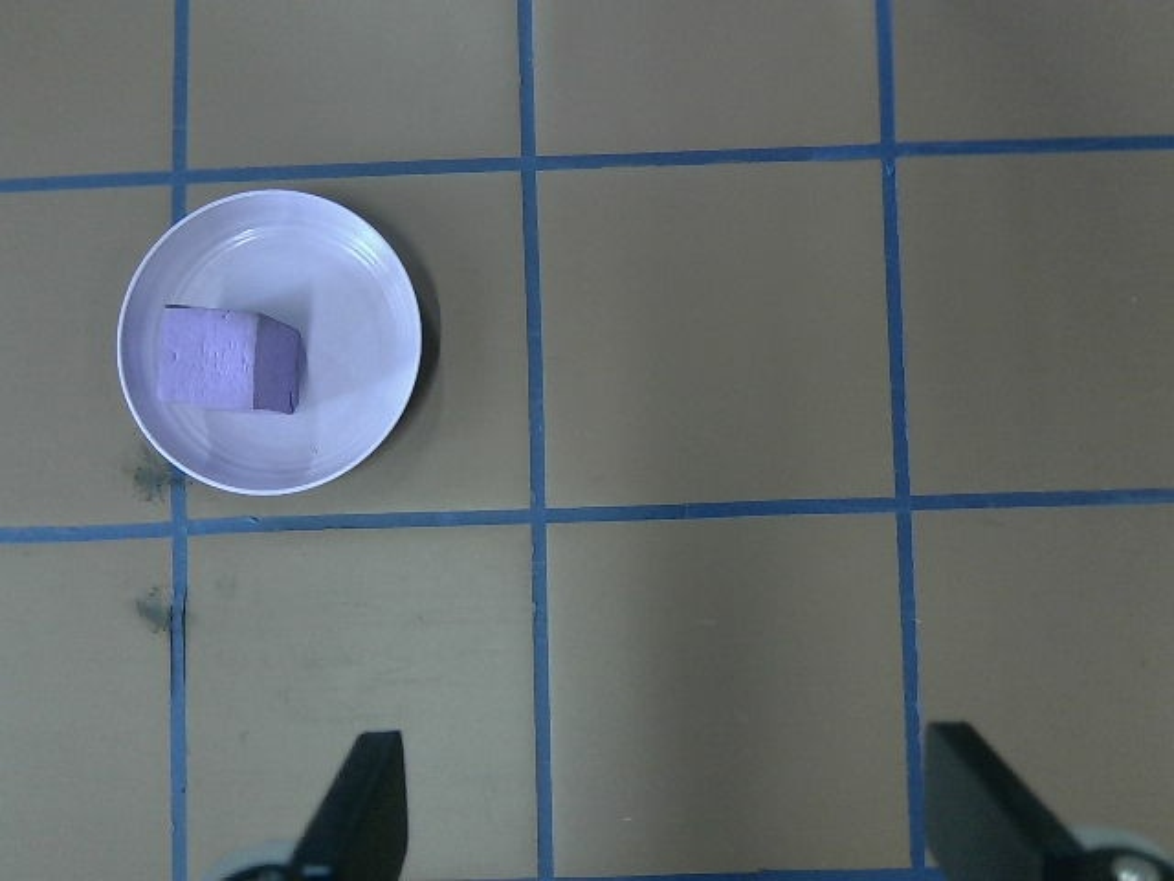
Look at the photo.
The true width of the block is 0.059 m.
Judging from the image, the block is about 0.084 m long.
